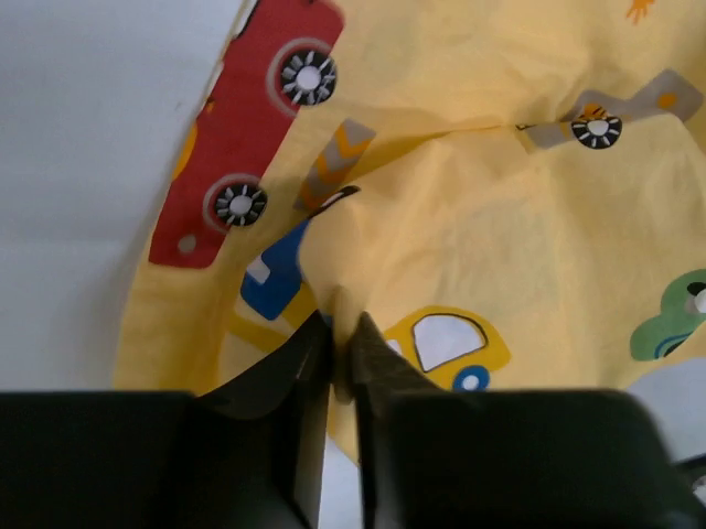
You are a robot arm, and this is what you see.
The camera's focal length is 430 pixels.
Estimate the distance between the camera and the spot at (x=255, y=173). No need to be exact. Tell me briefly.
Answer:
Looks like 14 cm.
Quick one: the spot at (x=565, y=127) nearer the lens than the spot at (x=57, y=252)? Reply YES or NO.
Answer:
NO.
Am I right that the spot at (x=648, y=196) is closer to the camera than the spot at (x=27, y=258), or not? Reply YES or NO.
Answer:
NO.
